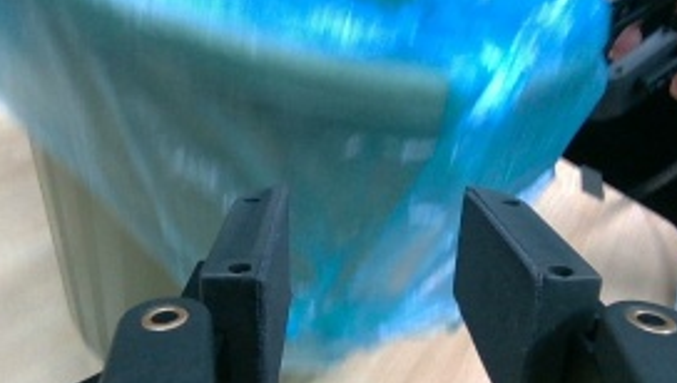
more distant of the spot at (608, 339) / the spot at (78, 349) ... spot at (78, 349)
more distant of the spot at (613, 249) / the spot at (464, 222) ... spot at (613, 249)
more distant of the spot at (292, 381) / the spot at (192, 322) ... spot at (292, 381)
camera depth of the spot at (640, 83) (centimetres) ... 23.4
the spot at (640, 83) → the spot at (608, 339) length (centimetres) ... 20.1
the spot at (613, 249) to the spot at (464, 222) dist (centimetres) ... 40.6
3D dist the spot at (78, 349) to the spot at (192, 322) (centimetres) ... 23.2
